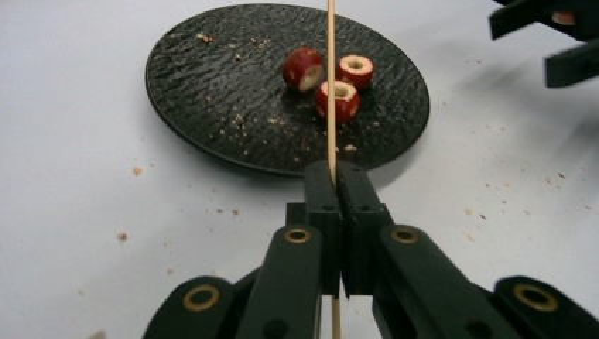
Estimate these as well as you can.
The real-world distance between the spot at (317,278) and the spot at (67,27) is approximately 0.321 m.
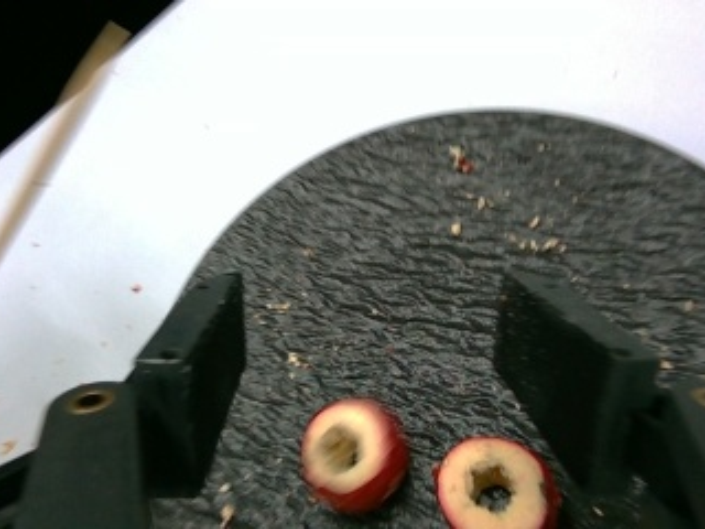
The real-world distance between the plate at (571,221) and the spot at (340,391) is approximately 0.100 m.
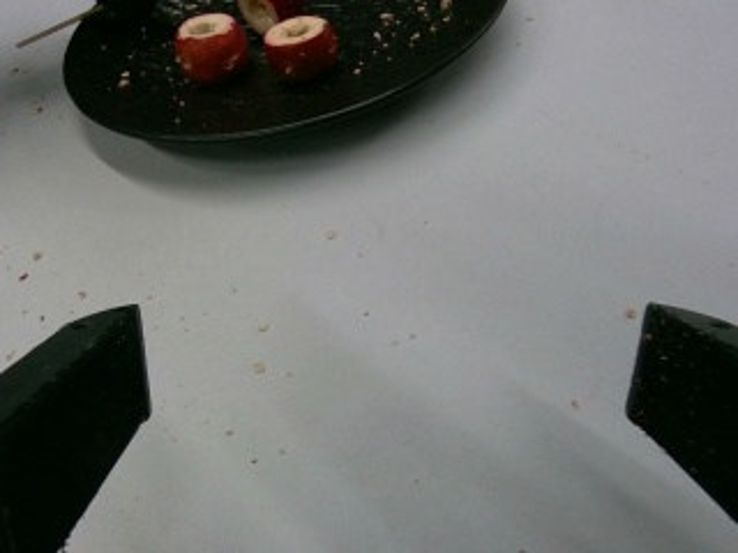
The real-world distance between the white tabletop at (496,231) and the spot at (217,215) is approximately 0.099 m.
